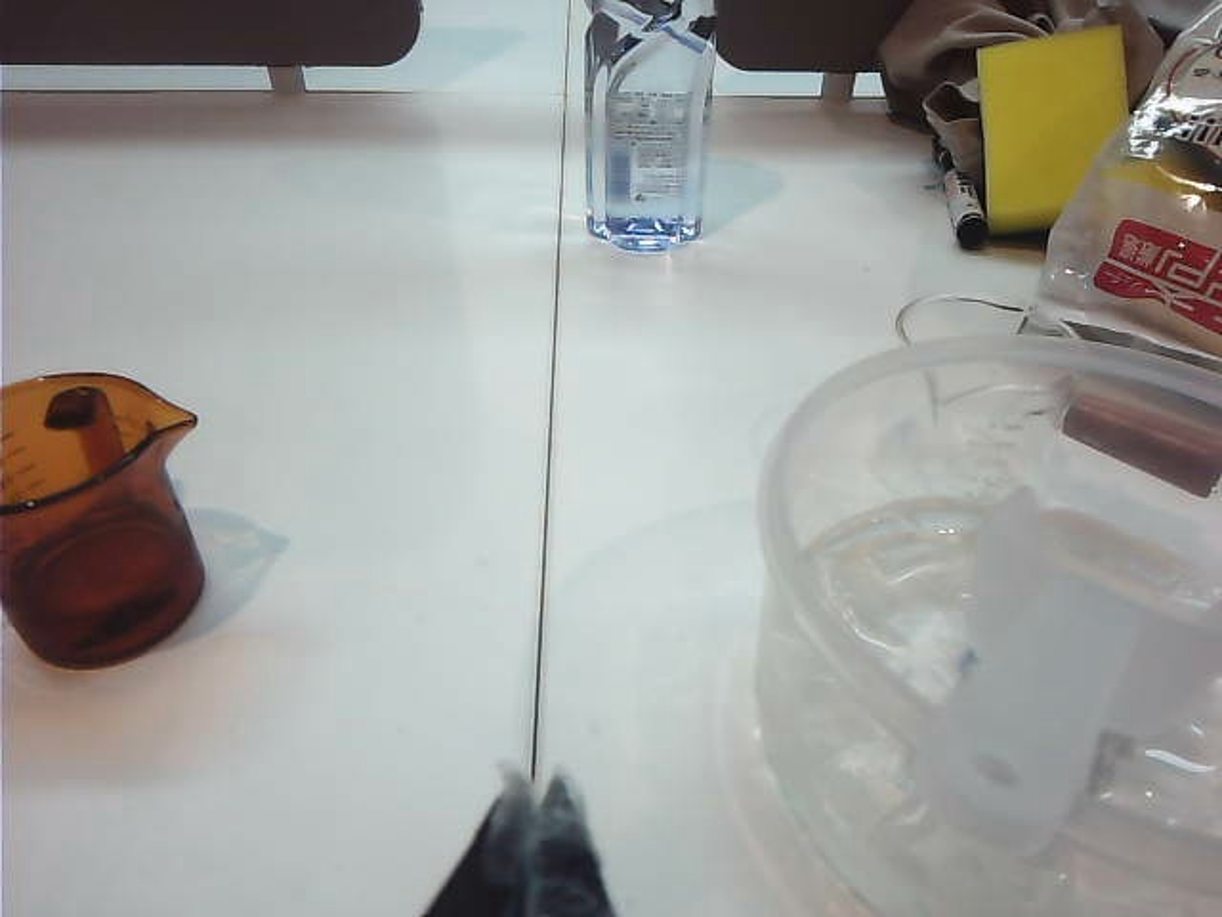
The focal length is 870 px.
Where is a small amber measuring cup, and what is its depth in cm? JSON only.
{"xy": [100, 554], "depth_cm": 22.3}
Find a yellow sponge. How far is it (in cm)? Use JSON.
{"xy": [1054, 100], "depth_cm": 44.4}
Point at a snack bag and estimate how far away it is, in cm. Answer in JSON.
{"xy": [1135, 243], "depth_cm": 34.1}
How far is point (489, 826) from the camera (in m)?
0.21
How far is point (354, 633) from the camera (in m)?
0.25
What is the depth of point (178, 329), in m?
0.38
